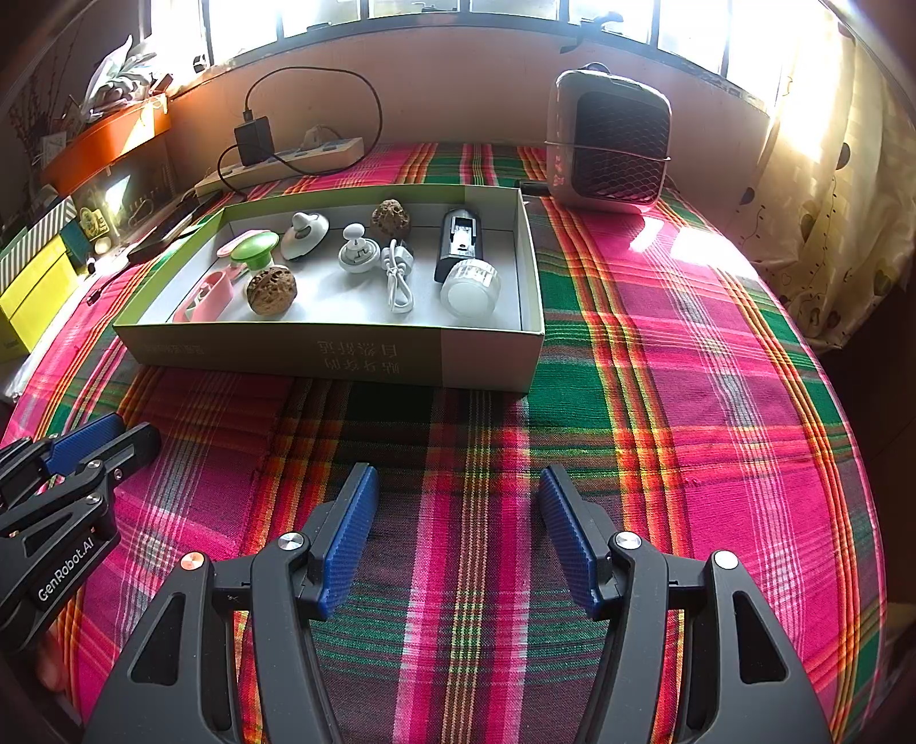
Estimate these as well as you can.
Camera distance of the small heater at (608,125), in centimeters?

Its depth is about 20.5 cm.

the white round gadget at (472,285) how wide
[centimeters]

Looks like 2.6 cm.

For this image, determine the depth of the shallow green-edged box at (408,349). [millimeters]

Estimated at 132 mm.

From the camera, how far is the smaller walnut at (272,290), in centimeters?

Approximately 16.7 cm.

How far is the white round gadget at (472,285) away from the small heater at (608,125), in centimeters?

Somewhere around 20.3 cm.

